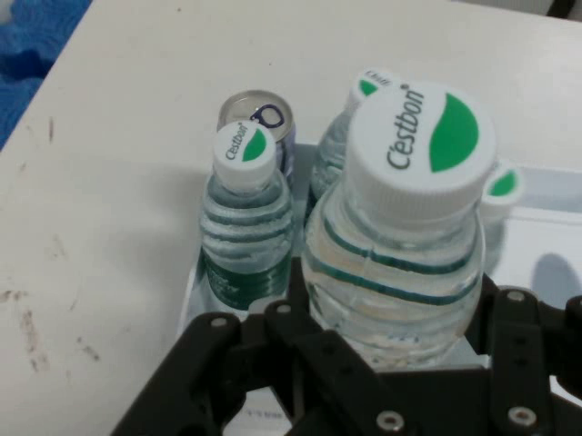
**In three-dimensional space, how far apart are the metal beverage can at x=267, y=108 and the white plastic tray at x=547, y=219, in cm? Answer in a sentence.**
The direct distance between the metal beverage can at x=267, y=108 and the white plastic tray at x=547, y=219 works out to 21.1 cm.

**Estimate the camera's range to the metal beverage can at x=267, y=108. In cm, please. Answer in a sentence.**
From the lens, the metal beverage can at x=267, y=108 is about 36.4 cm away.

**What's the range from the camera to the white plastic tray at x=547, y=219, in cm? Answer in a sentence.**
The camera sees the white plastic tray at x=547, y=219 at a depth of 39.0 cm.

